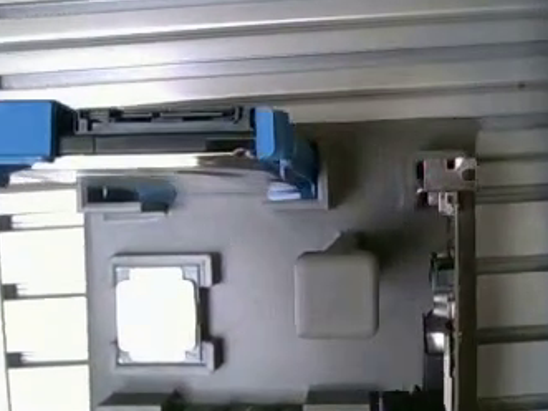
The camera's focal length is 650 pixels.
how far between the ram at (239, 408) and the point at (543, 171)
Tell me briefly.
Close to 212mm.
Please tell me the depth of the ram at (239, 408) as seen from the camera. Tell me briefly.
About 357mm from the camera.
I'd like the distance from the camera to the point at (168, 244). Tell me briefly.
370mm or so.
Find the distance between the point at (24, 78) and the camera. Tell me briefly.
Depth: 395mm.
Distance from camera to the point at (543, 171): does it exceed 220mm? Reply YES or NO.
YES
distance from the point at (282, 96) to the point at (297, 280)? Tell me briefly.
It comes to 170mm.
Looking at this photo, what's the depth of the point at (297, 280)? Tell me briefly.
Roughly 223mm.
